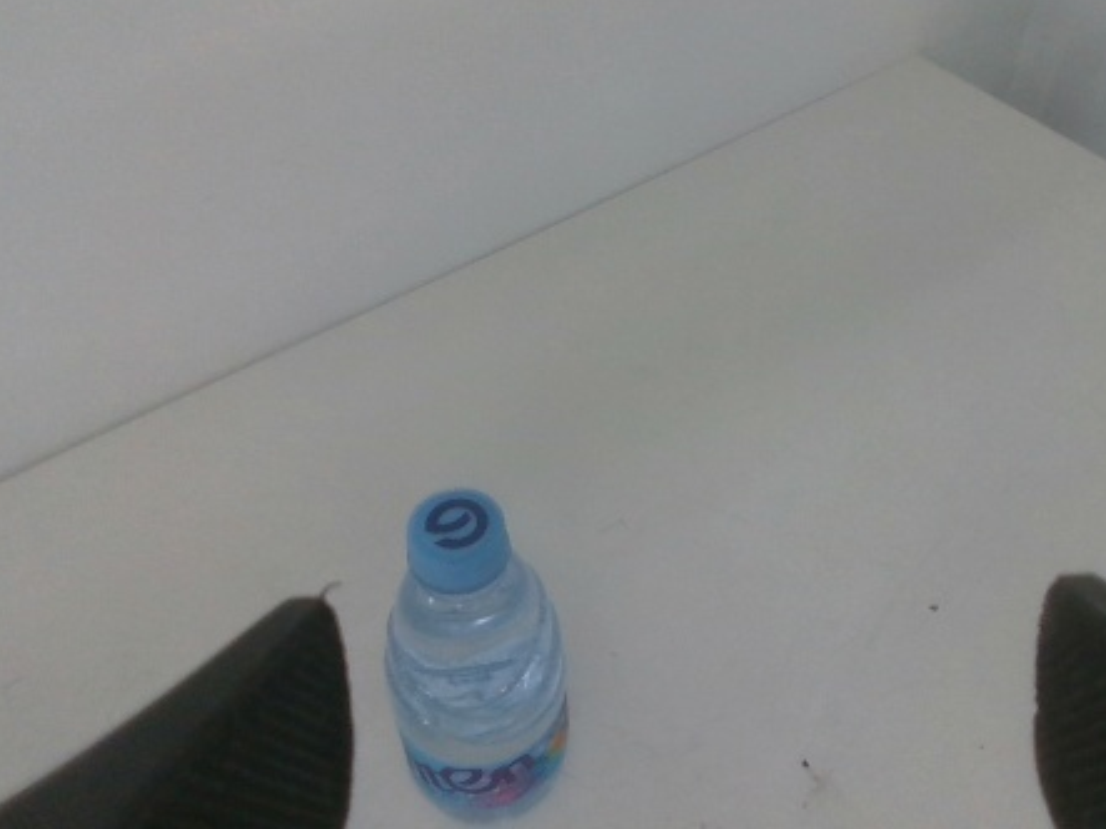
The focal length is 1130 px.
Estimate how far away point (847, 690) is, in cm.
51.1
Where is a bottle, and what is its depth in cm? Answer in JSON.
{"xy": [473, 627], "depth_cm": 37.1}
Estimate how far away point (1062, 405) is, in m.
0.627
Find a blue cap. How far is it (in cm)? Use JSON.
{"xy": [458, 520], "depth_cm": 35.5}
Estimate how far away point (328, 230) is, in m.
0.637
